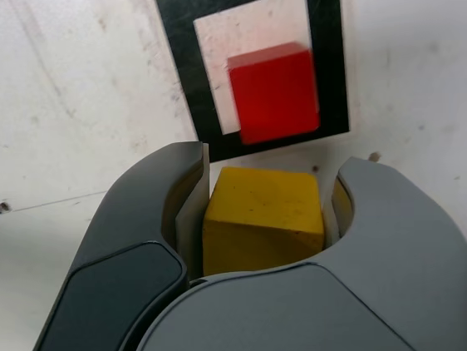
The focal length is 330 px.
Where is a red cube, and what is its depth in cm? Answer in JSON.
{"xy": [272, 78], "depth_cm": 16.1}
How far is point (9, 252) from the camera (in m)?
0.285
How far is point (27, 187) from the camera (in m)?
0.250
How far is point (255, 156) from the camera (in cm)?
22.6
